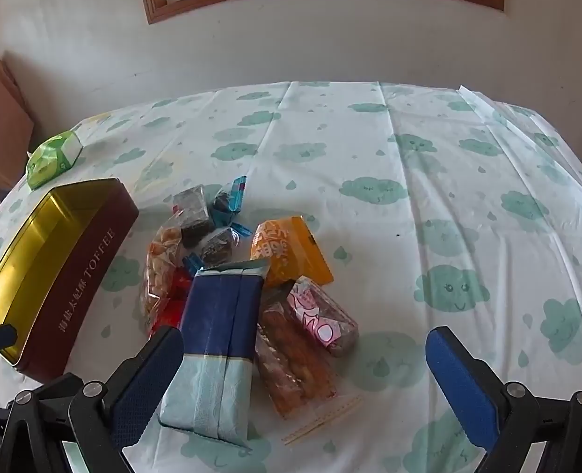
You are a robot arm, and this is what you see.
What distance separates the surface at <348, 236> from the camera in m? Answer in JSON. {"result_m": 0.252}
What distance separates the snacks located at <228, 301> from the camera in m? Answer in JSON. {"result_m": 0.179}
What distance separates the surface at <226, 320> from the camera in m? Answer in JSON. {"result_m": 0.169}
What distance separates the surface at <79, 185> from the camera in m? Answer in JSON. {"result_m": 0.304}
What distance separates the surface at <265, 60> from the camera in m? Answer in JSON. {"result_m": 1.074}
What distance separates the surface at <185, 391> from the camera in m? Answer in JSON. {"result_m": 0.141}
